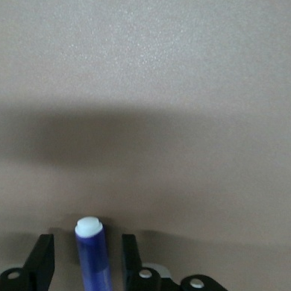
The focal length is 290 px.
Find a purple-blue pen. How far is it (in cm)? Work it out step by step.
Pixel: (92, 265)
Endpoints: (82, 269), (109, 265)
Apparent size = sqrt((109 - 82)^2 + (269 - 265)^2) = 27 px
Physical size: about 1.5 cm
Distance = focal length * physical size / apparent size = 290 * 1.5 / 27 = 16.1 cm
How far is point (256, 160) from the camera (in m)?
0.15
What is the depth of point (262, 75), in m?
0.14
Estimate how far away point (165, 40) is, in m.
0.14
